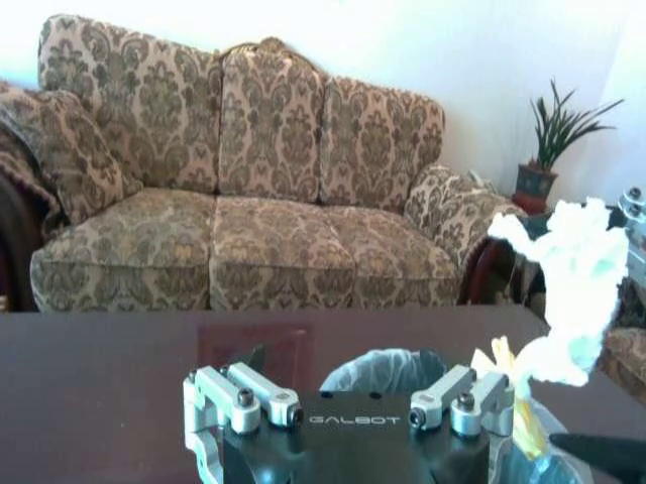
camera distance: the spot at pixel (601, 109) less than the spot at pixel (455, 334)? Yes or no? No.
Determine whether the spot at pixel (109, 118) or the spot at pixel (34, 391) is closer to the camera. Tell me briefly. The spot at pixel (34, 391) is nearer the lens.
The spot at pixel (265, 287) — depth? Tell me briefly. It's roughly 122 cm from the lens.
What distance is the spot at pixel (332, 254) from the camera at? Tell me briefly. I'd say 133 cm.
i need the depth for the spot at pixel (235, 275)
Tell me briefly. Roughly 119 cm.
